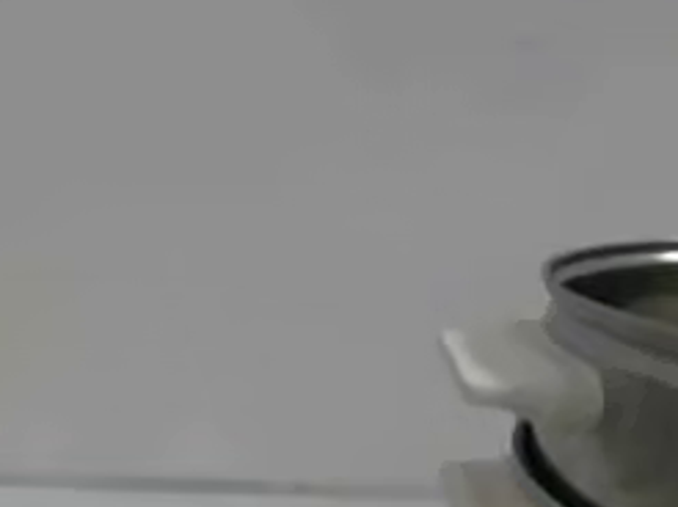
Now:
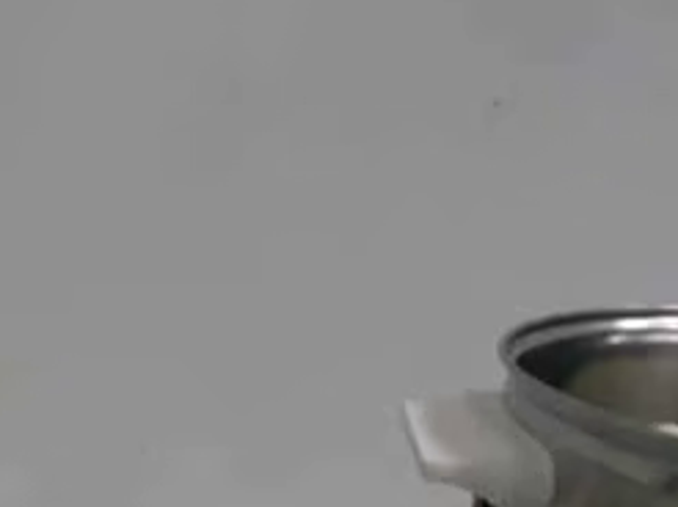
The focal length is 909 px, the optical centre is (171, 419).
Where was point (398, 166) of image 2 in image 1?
[425, 106]
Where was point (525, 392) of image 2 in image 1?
[570, 311]
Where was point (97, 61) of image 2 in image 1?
[118, 3]
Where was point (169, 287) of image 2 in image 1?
[192, 235]
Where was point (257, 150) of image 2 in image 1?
[281, 91]
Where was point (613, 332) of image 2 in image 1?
[660, 264]
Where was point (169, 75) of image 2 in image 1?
[191, 16]
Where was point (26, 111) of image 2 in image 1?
[45, 56]
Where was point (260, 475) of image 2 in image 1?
[285, 425]
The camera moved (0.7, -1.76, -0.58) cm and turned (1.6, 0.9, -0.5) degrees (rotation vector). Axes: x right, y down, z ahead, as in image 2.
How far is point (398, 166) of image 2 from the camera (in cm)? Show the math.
Same point in image 1: (425, 106)
Lens distortion: small
With the camera's turn undone = (425, 106) rotated by (-1.6, -0.9, 0.5) degrees = (410, 138)
Shift in y = 138 - 166 = -28 px
Pixels from centre = 138 - 419 = -281 px
Depth = (focal length * move down - pixels from centre * move ahead) / shift = (909 * (-1.76) - (-281) * (-0.58)) / (-28) = (-1599.84 - 162.98) / (-28) = -1762.82 / (-28) = 63.0 cm
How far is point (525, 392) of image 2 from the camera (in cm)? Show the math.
Same point in image 1: (570, 311)
Lens distortion: small
With the camera's turn undone = (570, 311) rotated by (-1.6, -0.9, 0.5) degrees = (553, 341)
Shift in y = 341 - 392 = -51 px
Pixels from centre = 341 - 419 = -78 px
Depth = (focal length * move down - pixels from centre * move ahead) / shift = (909 * (-1.76) - (-78) * (-0.58)) / (-51) = (-1599.84 - 45.24) / (-51) = -1645.08 / (-51) = 32.3 cm
